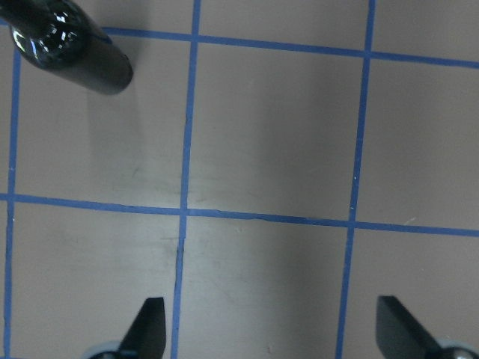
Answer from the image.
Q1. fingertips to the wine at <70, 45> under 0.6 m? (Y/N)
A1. Y

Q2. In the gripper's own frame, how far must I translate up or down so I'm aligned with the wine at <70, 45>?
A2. up 0.164 m

